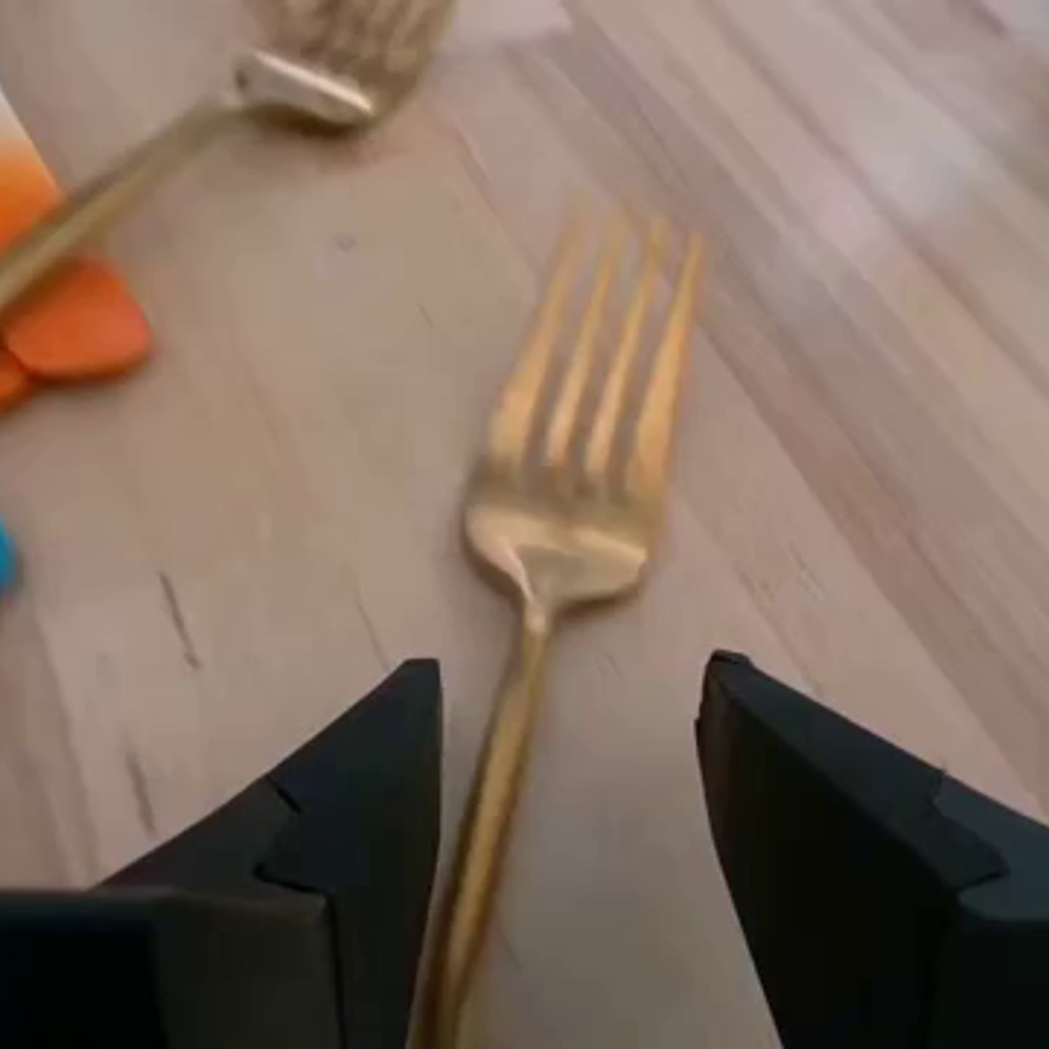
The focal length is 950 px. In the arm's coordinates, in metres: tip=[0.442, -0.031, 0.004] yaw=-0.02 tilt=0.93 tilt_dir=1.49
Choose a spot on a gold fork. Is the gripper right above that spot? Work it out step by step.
Gold fork: pixel (558, 555)
Spot straight below the gripper: (569, 731)
Offset right in the image: about -0.001 m
Offset up in the image: about 0.025 m
Image right, in the arm's axes = (cos(yaw), sin(yaw)) = (cos(-0.02), sin(-0.02)) = (1.000, -0.020)
Image up, in the arm's axes = (-sin(yaw), cos(yaw)) = (0.020, 1.000)
Move = offset right * image right + offset up * image up = -0.001 * (1.000, -0.020) + 0.025 * (0.020, 1.000) = (-0.001, 0.025) m
New position = tip + move = (0.442, -0.031) + (-0.001, 0.025) = (0.441, -0.006) m
Distance to move = sqrt((-0.001)^2 + 0.025^2) = 0.025 m
Lined up (within 0.02 m)? 0.025 >= 0.02, so no
